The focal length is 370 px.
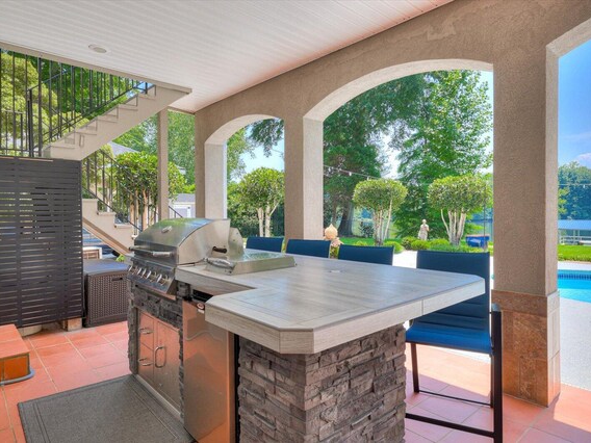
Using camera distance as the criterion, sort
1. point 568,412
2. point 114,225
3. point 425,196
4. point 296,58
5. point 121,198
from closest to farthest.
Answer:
point 568,412
point 296,58
point 114,225
point 121,198
point 425,196

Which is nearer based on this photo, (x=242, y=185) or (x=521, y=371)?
(x=521, y=371)

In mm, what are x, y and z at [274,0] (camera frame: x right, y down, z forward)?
(-184, -1924, 3190)

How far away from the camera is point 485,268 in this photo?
2400 mm

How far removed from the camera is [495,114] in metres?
2.89

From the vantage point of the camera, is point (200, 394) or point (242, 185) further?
point (242, 185)

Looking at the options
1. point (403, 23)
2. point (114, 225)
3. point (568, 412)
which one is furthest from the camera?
point (114, 225)

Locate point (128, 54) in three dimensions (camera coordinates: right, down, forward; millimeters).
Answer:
(-1966, -1969, 4326)

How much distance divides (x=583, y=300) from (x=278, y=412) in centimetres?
824

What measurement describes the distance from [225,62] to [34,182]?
2.57 m

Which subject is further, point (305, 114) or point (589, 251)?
point (589, 251)

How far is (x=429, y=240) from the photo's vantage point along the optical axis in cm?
1198

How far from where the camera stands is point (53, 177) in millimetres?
4106

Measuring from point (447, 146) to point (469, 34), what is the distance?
35.3ft

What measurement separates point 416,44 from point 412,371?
9.66 feet

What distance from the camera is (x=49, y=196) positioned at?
13.4ft

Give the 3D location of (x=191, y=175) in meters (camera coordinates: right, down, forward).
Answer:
(-5.40, -2.42, 19.16)

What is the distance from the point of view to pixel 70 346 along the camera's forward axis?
3799 mm

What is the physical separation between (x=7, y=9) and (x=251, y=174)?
18.2ft

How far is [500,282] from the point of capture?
2.85 meters

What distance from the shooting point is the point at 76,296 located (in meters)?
4.28

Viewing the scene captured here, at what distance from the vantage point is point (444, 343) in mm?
2171

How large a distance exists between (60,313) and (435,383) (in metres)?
3.99
